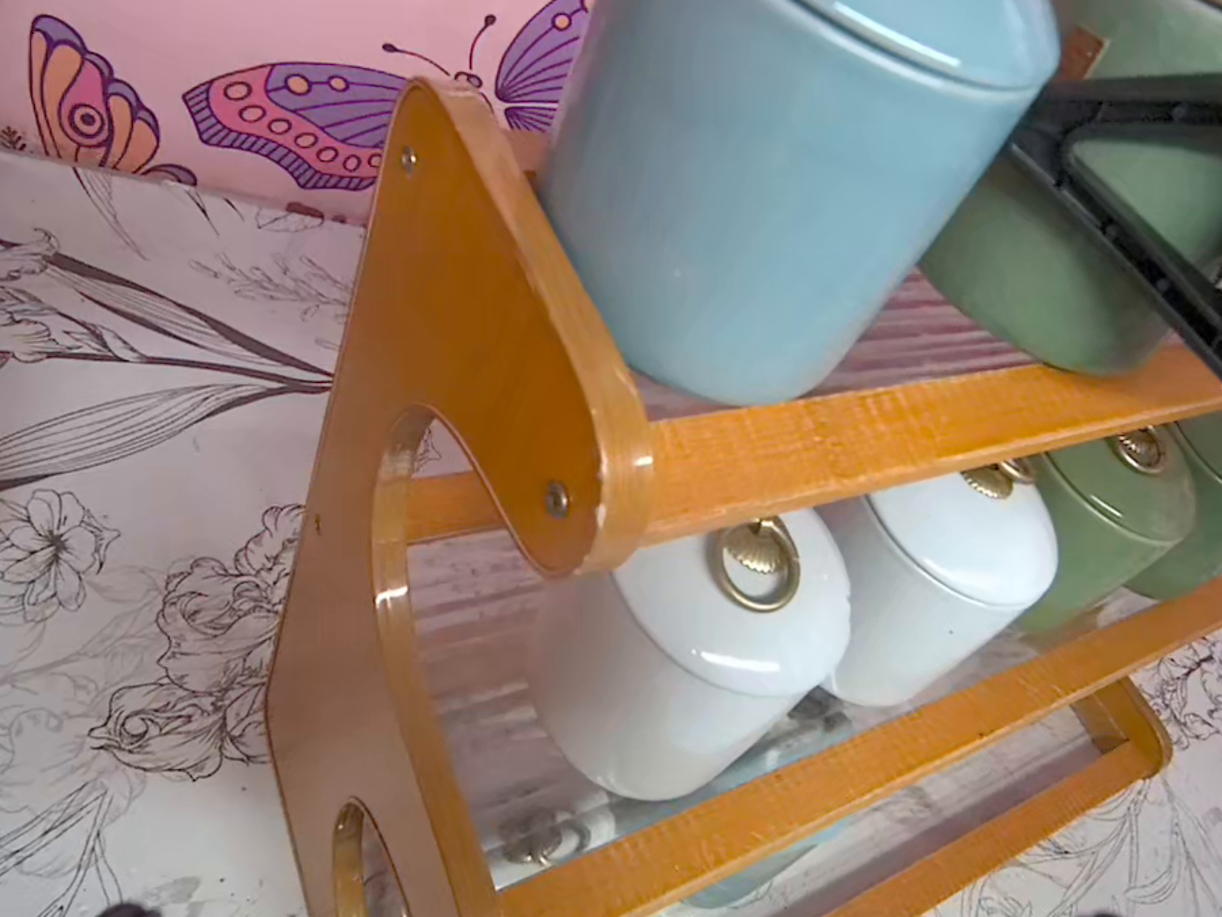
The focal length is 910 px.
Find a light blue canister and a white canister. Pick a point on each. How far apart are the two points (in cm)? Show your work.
Light blue canister: pixel (819, 56), depth ≈ 13.2 cm
White canister: pixel (683, 644), depth ≈ 22.4 cm
Difference across the image ≈ 9.9 cm
Depth difference = 22.4 - 13.2 = 9.2 cm
Total distance = √(difference across the image² + depth difference²) = √(9.9² + 9.2²) = 13.5 cm
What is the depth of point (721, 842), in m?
0.280
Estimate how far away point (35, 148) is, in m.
0.555
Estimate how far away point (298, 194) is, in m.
0.613
